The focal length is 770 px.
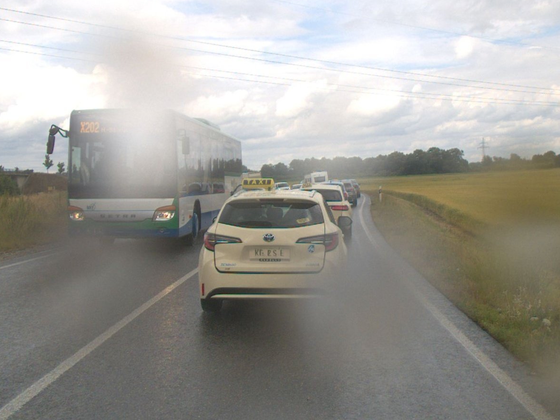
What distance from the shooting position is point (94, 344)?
7405mm

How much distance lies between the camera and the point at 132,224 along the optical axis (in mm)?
17683

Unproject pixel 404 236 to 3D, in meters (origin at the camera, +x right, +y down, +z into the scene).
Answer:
(3.50, 0.71, 21.55)

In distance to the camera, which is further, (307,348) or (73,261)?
(73,261)

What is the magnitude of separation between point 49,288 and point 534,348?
732 centimetres

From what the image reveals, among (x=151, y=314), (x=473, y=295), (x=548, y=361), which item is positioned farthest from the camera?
(x=473, y=295)

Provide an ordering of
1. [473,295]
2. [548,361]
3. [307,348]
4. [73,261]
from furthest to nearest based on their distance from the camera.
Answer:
[73,261], [473,295], [307,348], [548,361]

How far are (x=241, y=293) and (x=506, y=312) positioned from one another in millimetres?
3262

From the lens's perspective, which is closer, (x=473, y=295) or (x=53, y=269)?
(x=473, y=295)

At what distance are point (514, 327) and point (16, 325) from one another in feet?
17.9

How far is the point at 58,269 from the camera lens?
14.1 metres

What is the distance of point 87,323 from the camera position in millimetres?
8752

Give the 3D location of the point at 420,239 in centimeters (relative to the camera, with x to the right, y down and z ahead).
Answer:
(368, 72, 2013)

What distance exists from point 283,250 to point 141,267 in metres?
6.77

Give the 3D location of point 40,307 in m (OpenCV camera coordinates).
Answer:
(-3.04, 1.18, 9.84)

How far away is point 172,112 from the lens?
57.8 feet

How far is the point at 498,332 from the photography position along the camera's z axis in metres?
7.98

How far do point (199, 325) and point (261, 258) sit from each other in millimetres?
999

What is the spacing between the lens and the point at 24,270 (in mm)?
13921

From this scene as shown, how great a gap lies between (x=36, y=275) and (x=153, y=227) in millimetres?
4837

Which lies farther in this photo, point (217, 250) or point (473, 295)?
point (473, 295)

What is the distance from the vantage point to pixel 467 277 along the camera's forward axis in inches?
471

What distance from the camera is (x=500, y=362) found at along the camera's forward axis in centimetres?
675
